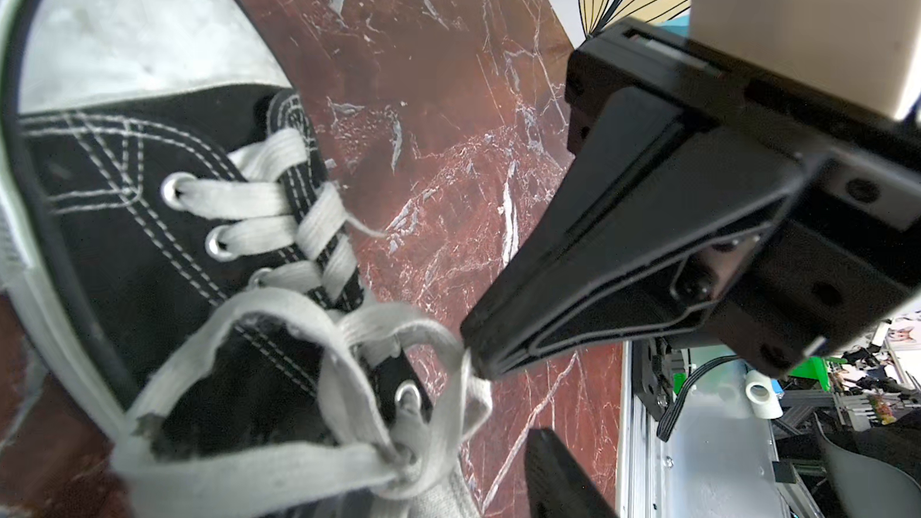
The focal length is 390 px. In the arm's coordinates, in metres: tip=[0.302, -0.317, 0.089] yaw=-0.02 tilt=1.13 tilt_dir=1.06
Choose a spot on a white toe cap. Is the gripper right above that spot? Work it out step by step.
White toe cap: at (130, 19)
Where the gripper would land: (435, 444)
Error right in the image ≈ -0.084 m
Error up in the image ≈ 0.094 m
Image right, in the arm's axes = (cos(yaw), sin(yaw)) = (cos(-0.02), sin(-0.02)) = (1.000, -0.020)
Image up, in the arm's axes = (-sin(yaw), cos(yaw)) = (0.020, 1.000)
Move = error right × image right + error up × image up = -0.084 × (1.000, -0.020) + 0.094 × (0.020, 1.000) = (-0.082, 0.096) m
Target = tip + move = (0.302, -0.317) + (-0.082, 0.096) = (0.220, -0.221) m
Length of the move = √((-0.082)² + 0.096²) = 0.126 m
Lined up (within 0.02 m)? 0.126 ≥ 0.02, so no
